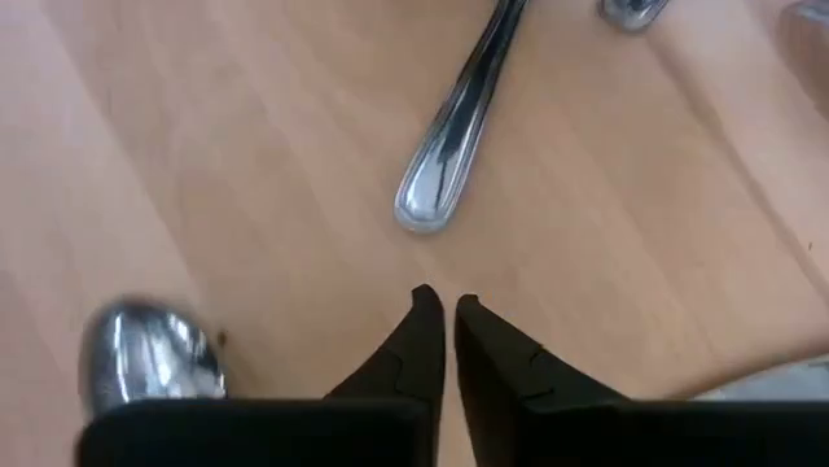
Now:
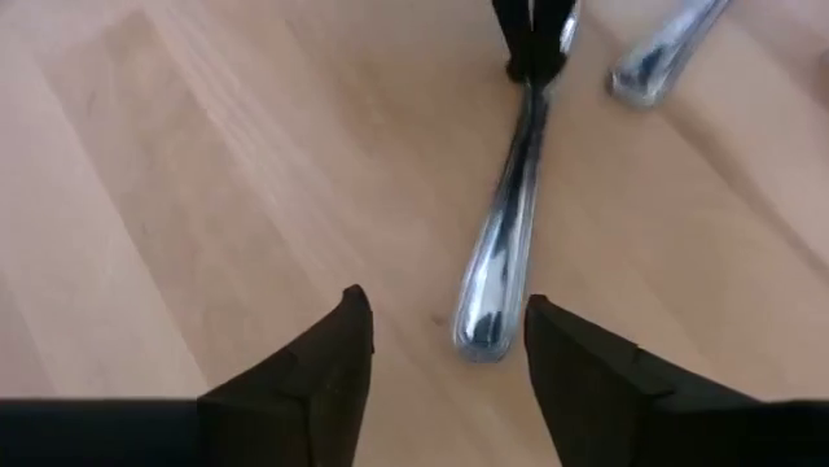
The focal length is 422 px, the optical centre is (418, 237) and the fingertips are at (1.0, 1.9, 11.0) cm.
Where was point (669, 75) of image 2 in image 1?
[656, 2]
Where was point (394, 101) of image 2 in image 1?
out of view
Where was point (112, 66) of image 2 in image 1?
out of view
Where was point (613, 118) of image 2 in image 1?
[597, 34]
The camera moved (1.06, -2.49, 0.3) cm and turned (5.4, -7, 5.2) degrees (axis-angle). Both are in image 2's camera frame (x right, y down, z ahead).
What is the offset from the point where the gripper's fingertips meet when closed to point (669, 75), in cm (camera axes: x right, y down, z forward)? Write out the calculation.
Same point in image 1: (656, 2)
Lens distortion: small
Without the rotation = (656, 2) rotated by (-5.4, 7, -5.2) degrees = (693, 13)
Shift in y = 13 - 75 = -62 px
Pixels from centre = 13 - 237 = -224 px
Depth = (focal length * move down - pixels from centre * move ahead) / shift = (422 * (-2.49) - (-224) * 0.3) / (-62) = (-1050.78 - (-67.2)) / (-62) = -983.58 / (-62) = 15.9 cm
Right of the camera: about 9.6 cm
Down from the camera: about -6.2 cm
From the fingertips = (right, down, depth) - fingertips = (9.6, -6.2, 15.9) - (1.0, 1.9, 11.0) = (8.6, -8.1, 4.9) cm
Would the fingertips close on that exact spot? no
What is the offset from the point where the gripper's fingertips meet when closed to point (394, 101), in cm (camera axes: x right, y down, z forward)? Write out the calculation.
Same point in image 1: out of view, so can't triangulate
Estimated depth: about 15.7 cm
Right of the camera = (x - centre x) * depth / focal length = (394 - 418) * 15.7 / 422 = -0.9 cm
Down from the camera = (y - centre y) * depth / focal length = (101 - 237) * 15.7 / 422 = -5.1 cm
From the fingertips = (right, down, depth) - fingertips = (-0.9, -5.1, 15.7) - (1.0, 1.9, 11.0) = (-1.9, -7.0, 4.7) cm
Would the fingertips close on that exact spot? no
